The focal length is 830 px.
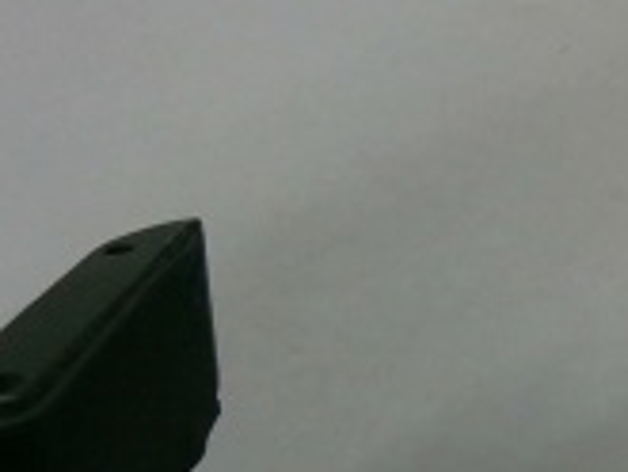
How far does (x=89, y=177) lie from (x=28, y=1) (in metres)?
0.06

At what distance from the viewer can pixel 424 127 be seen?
18.4cm

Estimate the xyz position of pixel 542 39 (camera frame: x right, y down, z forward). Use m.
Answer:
(0.054, -0.046, 0.188)

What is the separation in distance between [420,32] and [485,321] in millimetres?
76

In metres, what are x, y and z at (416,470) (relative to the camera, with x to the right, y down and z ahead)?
(0.019, 0.043, 0.152)

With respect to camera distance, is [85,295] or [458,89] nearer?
[85,295]

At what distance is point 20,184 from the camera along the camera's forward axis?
0.652ft

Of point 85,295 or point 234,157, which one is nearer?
point 85,295

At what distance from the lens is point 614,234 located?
16.2 cm

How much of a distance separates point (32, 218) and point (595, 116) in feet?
0.41

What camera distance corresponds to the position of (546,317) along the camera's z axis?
15.9 cm

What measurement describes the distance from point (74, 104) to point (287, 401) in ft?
0.30

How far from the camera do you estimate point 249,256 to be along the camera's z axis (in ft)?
0.59

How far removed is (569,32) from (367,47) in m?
0.05

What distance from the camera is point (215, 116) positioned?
0.649 feet

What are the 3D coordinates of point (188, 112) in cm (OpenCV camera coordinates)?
(-2.8, -2.9, 20.0)

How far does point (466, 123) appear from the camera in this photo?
0.18 m

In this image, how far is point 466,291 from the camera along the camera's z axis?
6.50 inches

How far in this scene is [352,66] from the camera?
19.6cm

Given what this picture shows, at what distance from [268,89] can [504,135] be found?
5.7 cm

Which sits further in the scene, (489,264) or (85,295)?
(489,264)
